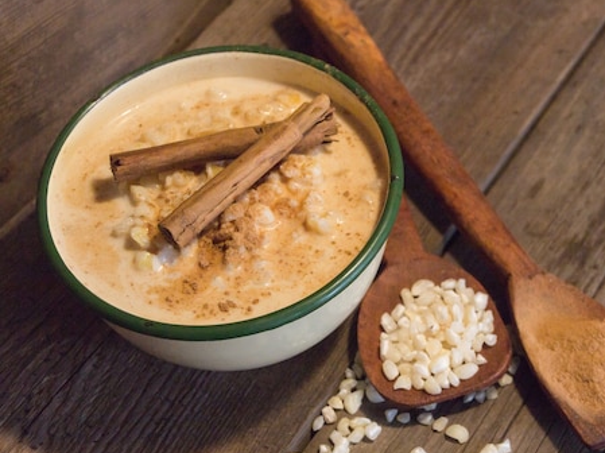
Could you tell me the width of the creamy porridge at (241, 237)?

129 millimeters

What's the depth to the spoon bowl at (387, 295)?

544 millimeters

How long does the spoon bowl at (387, 295) measure from end to end?

84 millimeters

